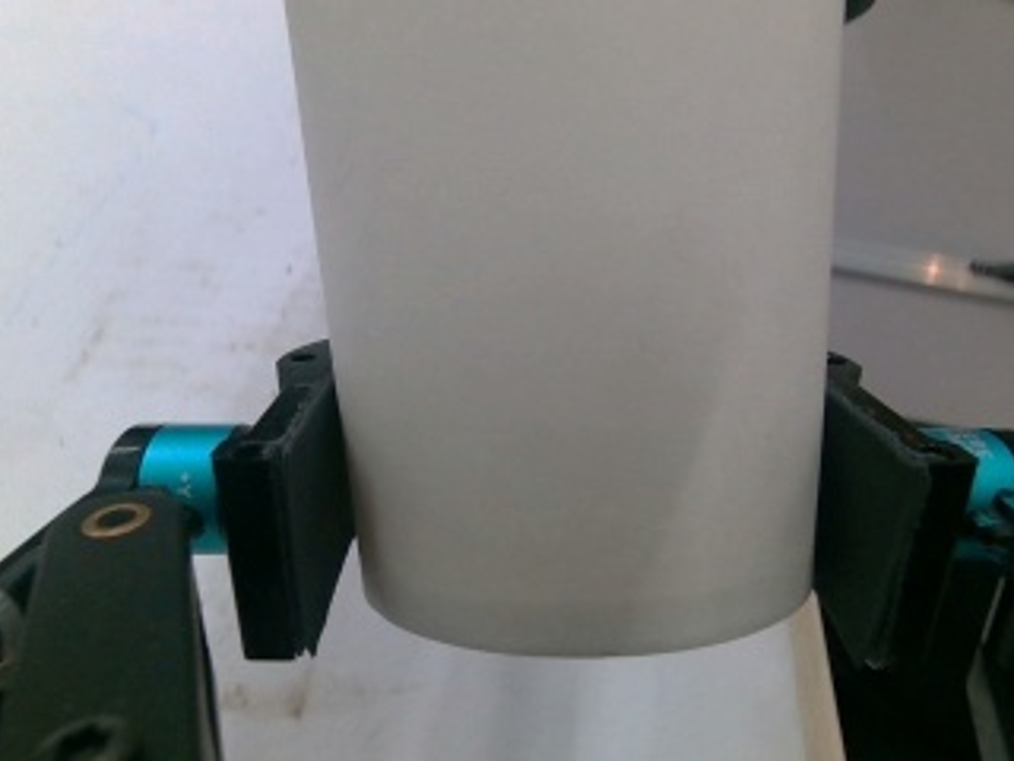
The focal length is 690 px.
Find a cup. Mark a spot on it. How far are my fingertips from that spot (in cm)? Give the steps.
Where the fingertips would meet: pixel (560, 418), depth ~ 11.2 cm
Cup: pixel (571, 318), depth ~ 5.7 cm
Ahead = object depth - fingertip depth = 5.7 - 11.2 = -5.5 cm
Right of the fingertips ~ -0.4 cm
Down from the fingertips ~ -1.2 cm
Distance = sqrt(ahead**2 + right**2 + down**2) = sqrt((-5.5)**2 + (-0.4)**2 + (-1.2)**2) = 5.6 cm
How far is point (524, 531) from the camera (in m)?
0.062
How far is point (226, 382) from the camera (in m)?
0.259
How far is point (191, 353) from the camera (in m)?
0.267
